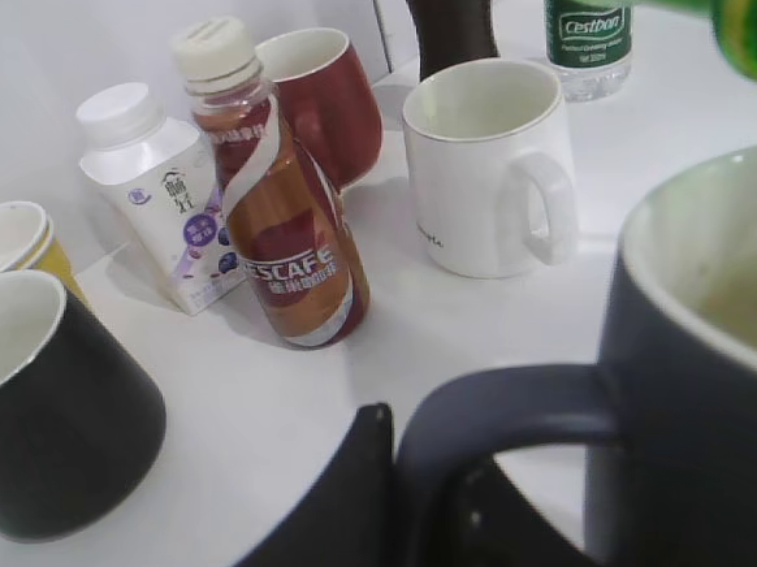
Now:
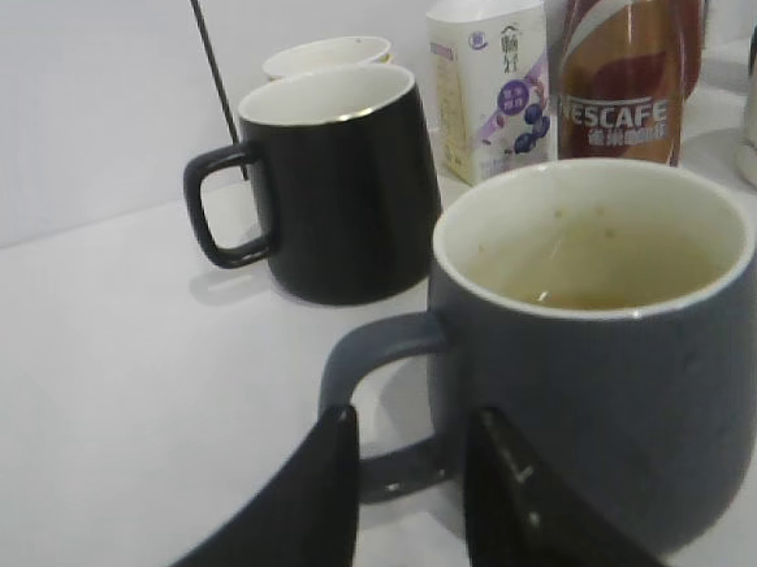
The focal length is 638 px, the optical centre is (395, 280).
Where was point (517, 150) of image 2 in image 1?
[223, 270]
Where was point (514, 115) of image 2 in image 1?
[207, 243]
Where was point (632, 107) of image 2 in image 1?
[298, 260]
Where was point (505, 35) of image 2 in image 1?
[167, 182]
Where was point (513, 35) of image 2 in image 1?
[176, 179]
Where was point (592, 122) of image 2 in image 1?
[268, 277]
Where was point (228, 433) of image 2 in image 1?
out of view
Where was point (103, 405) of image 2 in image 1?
out of view
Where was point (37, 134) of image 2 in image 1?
out of view
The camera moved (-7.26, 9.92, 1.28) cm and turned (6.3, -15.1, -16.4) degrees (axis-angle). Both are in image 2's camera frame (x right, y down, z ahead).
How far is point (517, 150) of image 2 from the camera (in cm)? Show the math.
Match in image 1: (223, 270)
Lens distortion: small
With the camera's turn undone = (223, 270) rotated by (-6.3, 15.1, 16.4) degrees = (393, 316)
Shift in y = 316 - 150 = 166 px
Pixels from centre = 316 - 280 = 36 px
Depth = (focal length * move down - pixels from centre * move ahead) / shift = (638 * 9.92 - 36 * 1.28) / 166 = (6328.96 - 46.08) / 166 = 6282.88 / 166 = 37.8 cm
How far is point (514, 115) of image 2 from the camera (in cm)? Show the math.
Match in image 1: (207, 243)
Lens distortion: small
With the camera's turn undone = (207, 243) rotated by (-6.3, 15.1, 16.4) degrees = (386, 287)
Shift in y = 287 - 115 = 172 px
Pixels from centre = 287 - 280 = 7 px
Depth = (focal length * move down - pixels from centre * move ahead) / shift = (638 * 9.92 - 7 * 1.28) / 172 = (6328.96 - 8.96) / 172 = 6320 / 172 = 36.7 cm
